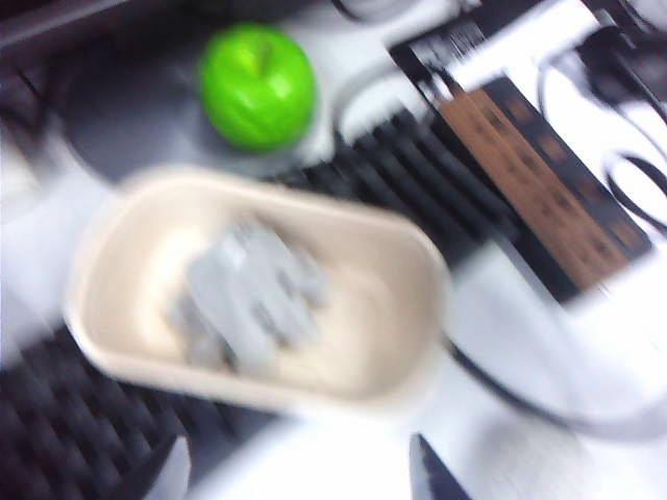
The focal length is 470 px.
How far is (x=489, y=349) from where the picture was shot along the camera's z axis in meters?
0.332

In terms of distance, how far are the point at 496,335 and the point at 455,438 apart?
77mm

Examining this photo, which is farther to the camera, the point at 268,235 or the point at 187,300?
the point at 187,300

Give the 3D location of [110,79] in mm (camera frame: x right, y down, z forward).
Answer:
(-185, -137, 381)

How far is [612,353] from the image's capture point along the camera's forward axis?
1.114 feet

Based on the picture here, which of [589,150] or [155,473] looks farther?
[589,150]

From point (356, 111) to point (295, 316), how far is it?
0.721 ft

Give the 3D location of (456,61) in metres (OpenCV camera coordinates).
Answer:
(0.106, -0.176, 0.442)

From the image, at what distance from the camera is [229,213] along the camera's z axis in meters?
0.278

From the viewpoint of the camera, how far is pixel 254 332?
241 mm

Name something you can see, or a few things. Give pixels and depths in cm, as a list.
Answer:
- green apple (257, 88): 30.5 cm

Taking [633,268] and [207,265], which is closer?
[207,265]

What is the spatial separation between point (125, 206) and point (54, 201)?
0.134m

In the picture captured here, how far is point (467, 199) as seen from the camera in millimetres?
338

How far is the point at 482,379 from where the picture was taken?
0.317m

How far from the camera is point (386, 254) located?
0.926ft

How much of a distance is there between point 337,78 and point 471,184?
16.5cm

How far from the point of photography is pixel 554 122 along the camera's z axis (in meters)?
0.420
